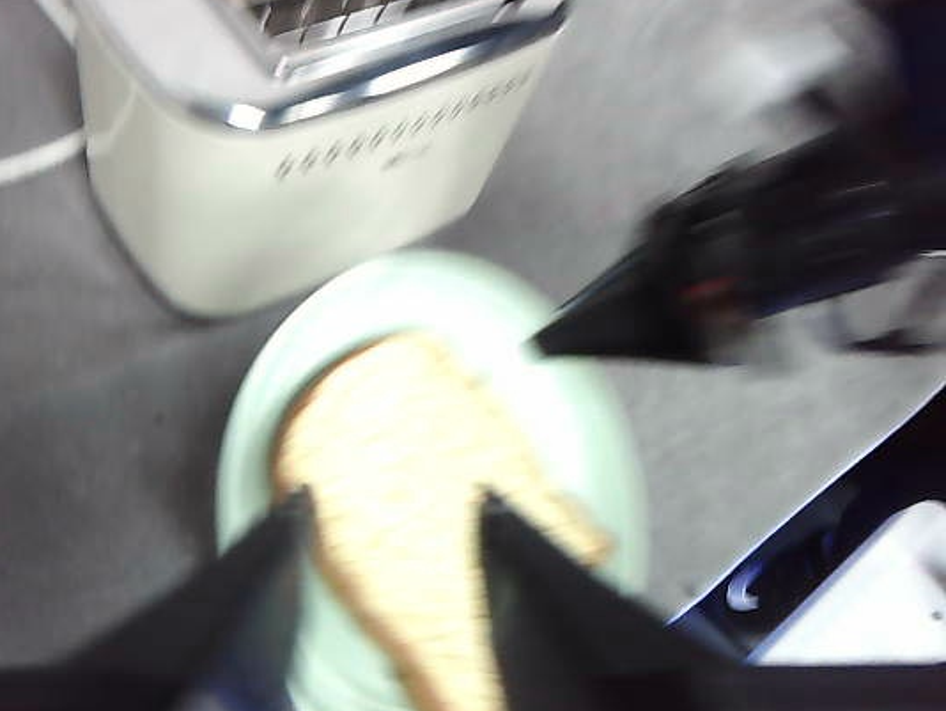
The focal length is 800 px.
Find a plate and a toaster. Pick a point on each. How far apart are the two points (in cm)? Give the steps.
Plate: pixel (557, 437), depth ≈ 47.3 cm
Toaster: pixel (293, 155), depth ≈ 37.3 cm
Gap across the image ≈ 20.2 cm
Depth gap = 47.3 - 37.3 = 10.0 cm
Distance = sqrt(gap across the image^2 + depth gap^2) = sqrt(20.2^2 + 10.0^2) = 22.5 cm
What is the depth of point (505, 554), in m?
0.11
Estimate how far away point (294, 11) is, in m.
0.38
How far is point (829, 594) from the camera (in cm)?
50.4
